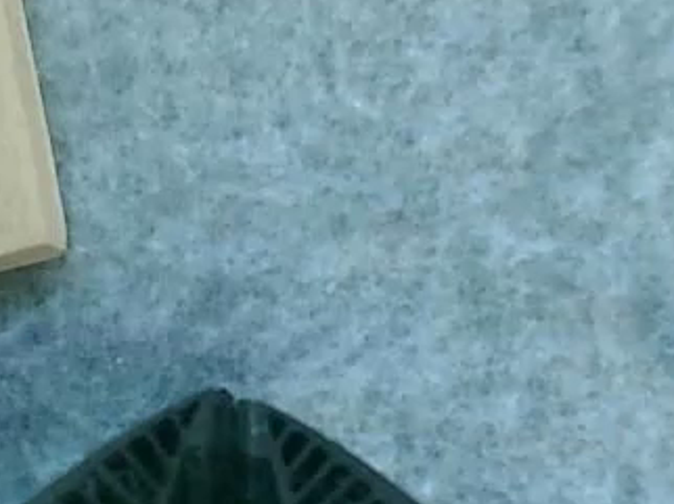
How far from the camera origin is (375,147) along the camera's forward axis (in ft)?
0.462

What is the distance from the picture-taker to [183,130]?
0.470 feet

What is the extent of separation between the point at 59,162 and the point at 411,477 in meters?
0.071

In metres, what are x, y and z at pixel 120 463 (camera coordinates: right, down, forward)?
(-0.026, 0.025, 0.112)

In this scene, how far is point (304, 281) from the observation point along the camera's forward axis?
0.139 meters

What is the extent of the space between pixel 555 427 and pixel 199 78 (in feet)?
0.241

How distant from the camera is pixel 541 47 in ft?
0.462

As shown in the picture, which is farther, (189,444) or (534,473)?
(534,473)

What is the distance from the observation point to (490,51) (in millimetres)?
141

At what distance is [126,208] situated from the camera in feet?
0.467

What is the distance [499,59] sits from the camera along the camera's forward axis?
0.463ft

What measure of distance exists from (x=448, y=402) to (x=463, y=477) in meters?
0.011

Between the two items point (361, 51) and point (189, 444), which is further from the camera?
point (361, 51)

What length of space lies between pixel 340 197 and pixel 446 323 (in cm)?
2.4

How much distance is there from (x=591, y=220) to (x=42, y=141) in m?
0.082

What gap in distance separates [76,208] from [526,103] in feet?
0.228

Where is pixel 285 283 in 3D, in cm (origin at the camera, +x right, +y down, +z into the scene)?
(-0.8, 0.5, 13.9)

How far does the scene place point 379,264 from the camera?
0.139 metres

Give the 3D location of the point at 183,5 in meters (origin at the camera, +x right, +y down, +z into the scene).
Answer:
(-0.024, -0.039, 0.146)

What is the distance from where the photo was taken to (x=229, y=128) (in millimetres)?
143

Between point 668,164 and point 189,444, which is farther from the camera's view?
point 668,164
